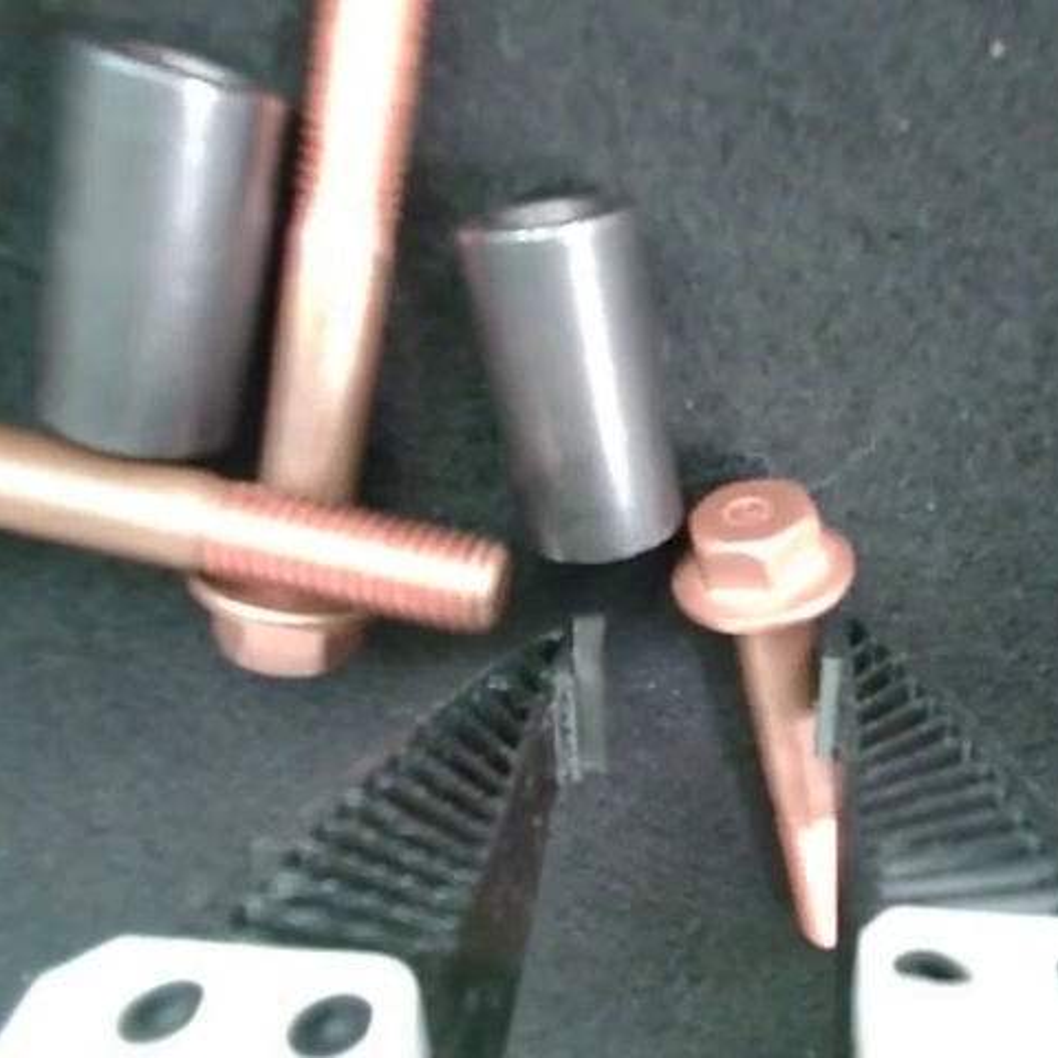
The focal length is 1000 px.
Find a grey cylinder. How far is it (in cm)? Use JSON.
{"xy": [168, 142], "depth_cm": 8.7}
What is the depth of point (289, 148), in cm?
9.7
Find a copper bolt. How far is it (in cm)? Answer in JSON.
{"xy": [768, 567], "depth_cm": 10.5}
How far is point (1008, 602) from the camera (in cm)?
12.4
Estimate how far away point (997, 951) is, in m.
0.079
